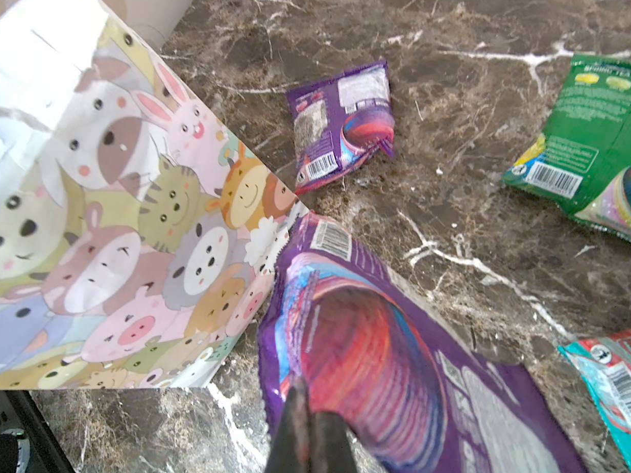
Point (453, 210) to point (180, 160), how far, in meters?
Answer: 0.255 m
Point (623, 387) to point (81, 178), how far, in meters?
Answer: 0.349 m
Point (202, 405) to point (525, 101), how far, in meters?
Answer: 0.444 m
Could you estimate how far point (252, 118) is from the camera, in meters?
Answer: 0.476 m
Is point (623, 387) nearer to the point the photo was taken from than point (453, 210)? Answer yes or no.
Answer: yes
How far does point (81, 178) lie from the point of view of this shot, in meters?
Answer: 0.160 m
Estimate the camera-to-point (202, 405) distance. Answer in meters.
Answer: 0.374 m
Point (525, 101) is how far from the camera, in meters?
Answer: 0.343 m
